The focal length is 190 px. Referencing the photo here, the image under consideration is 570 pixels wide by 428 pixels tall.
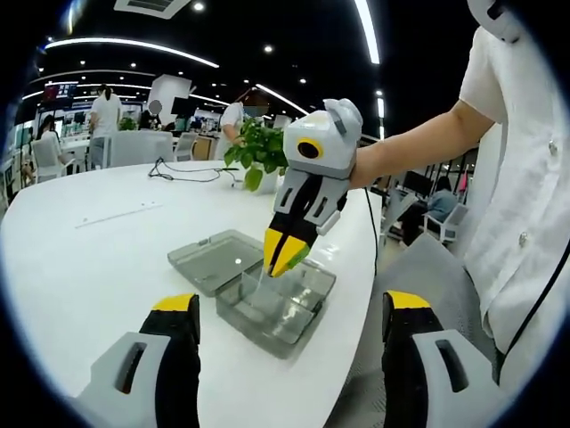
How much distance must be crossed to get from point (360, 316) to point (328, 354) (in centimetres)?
10.4

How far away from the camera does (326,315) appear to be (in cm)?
26.2

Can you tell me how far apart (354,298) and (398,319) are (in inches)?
10.76

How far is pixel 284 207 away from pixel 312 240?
0.166 ft

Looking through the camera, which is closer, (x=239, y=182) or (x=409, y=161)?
(x=409, y=161)

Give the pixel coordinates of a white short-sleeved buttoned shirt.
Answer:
(508, 197)

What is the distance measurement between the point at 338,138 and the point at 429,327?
170mm

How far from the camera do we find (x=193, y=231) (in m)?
0.390

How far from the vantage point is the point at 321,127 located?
0.165 m

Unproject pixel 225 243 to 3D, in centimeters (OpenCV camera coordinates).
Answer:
(-12.2, 5.9, 34.6)

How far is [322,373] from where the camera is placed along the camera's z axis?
164 millimetres

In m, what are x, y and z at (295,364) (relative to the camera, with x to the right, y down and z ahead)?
(0.008, 0.182, 0.173)

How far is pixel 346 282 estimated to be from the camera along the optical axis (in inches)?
13.96

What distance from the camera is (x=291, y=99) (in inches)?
188.50

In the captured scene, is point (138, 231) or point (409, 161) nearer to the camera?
point (409, 161)

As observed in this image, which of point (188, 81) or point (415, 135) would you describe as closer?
point (415, 135)

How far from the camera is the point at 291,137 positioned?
18.0 cm

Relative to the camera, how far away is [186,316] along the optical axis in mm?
69
